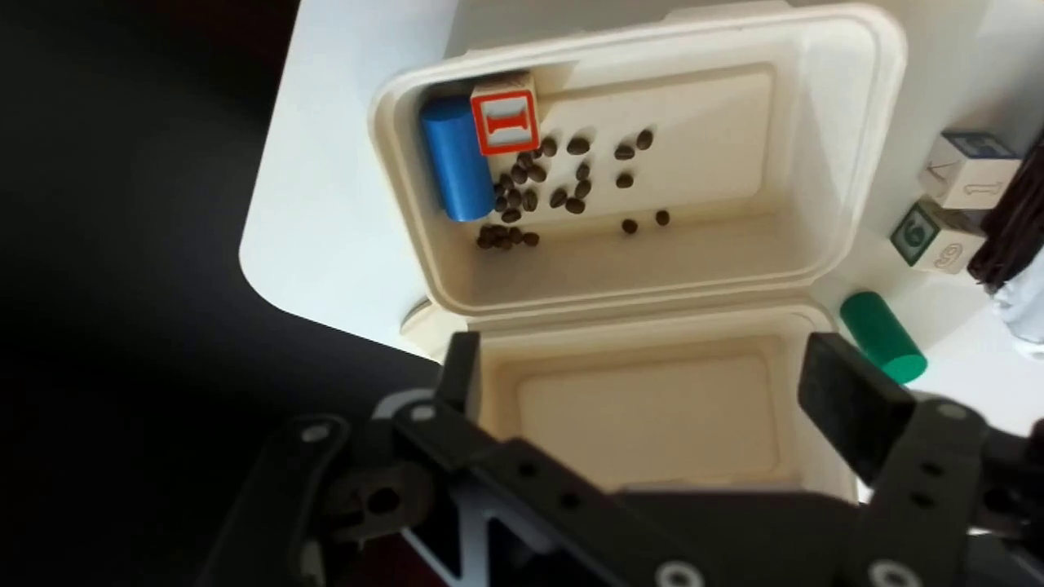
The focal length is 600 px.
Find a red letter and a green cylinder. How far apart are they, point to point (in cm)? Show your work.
Red letter: pixel (505, 113), depth ≈ 28.7 cm
Green cylinder: pixel (882, 335), depth ≈ 37.7 cm
Offset in the image plane ≈ 25.9 cm
Depth offset = 37.7 − 28.7 = 9.0 cm
Distance = √(offset in the image plane² + depth offset²) = √(25.9² + 9.0²) = 27.4 cm
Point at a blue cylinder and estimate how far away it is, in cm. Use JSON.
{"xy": [458, 162], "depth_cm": 30.7}
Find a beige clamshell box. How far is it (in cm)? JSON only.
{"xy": [702, 277], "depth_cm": 34.8}
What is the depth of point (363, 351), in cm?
78.9
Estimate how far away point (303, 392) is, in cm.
84.2
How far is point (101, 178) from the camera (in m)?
0.633
